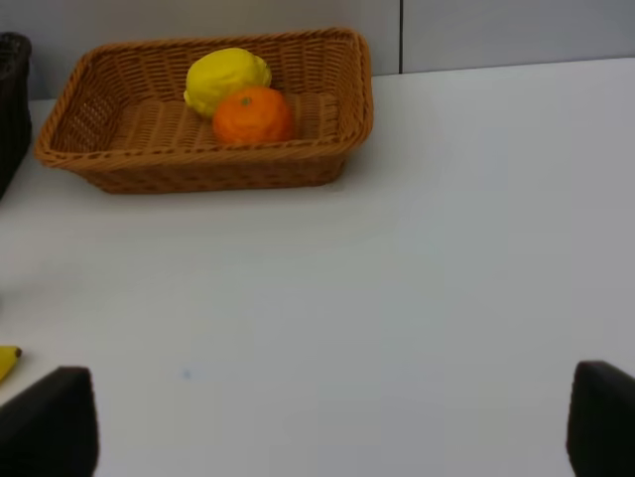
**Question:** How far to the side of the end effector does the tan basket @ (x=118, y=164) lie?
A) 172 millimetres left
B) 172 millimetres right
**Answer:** A)

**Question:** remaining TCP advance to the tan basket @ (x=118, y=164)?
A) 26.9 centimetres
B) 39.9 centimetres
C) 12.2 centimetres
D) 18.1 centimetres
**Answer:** B)

